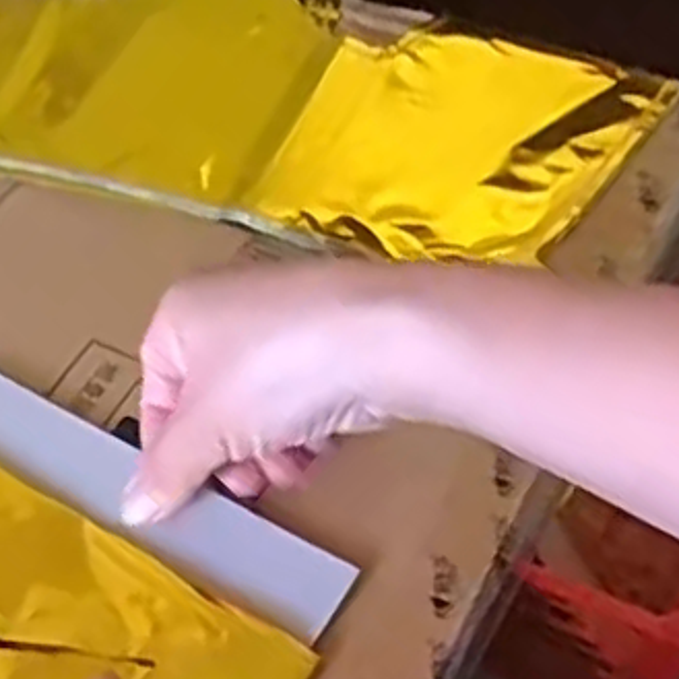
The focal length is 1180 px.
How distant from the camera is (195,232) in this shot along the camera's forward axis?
1.558ft

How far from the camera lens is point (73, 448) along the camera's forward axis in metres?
0.406

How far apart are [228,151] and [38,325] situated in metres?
0.133

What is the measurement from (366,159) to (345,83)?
0.127 feet

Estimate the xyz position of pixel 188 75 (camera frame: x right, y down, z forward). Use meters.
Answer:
(-0.070, -0.121, 0.548)

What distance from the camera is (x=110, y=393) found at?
1.421 ft

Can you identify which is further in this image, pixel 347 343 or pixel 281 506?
pixel 281 506

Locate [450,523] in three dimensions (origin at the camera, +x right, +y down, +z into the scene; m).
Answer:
(0.037, 0.062, 0.400)

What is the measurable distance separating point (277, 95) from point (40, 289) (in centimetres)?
15.4

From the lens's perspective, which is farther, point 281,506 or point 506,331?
point 281,506

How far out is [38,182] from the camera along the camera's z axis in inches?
19.34

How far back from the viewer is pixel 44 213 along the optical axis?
0.476 m

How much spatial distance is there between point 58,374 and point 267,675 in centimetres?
14.7

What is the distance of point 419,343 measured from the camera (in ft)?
1.042

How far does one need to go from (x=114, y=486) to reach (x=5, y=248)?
12.4cm

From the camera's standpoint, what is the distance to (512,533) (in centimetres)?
40.5

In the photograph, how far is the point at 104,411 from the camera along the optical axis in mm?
430

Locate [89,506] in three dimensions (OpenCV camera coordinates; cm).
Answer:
(-8.5, 5.7, 39.1)

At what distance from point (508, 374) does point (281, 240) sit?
0.183 meters

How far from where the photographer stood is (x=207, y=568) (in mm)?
379
